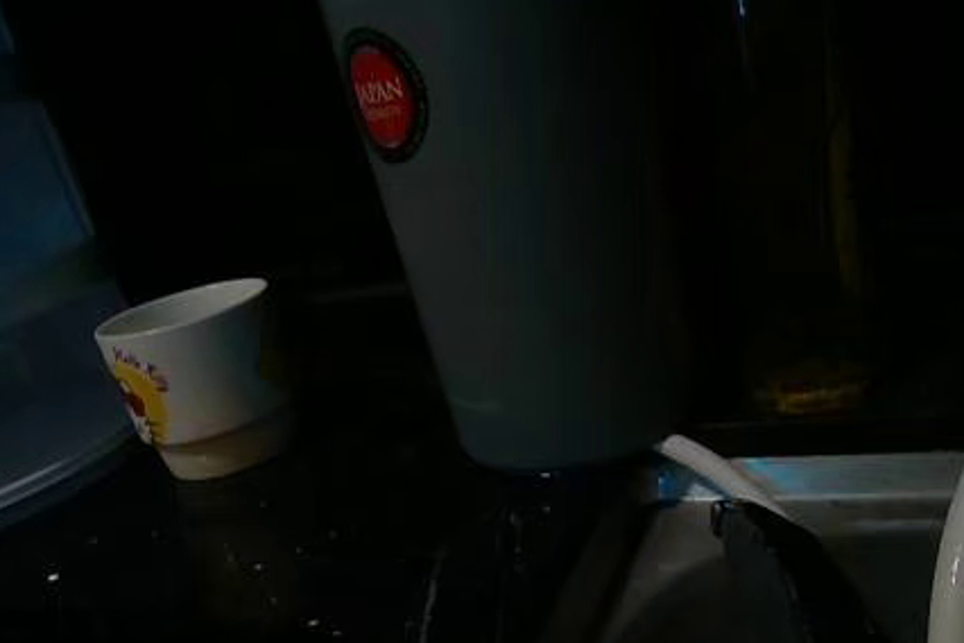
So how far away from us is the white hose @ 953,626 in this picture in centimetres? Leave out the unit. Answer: 21.7
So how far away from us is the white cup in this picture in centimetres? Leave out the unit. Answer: 43.6
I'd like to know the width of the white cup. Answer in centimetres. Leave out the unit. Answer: 7.1
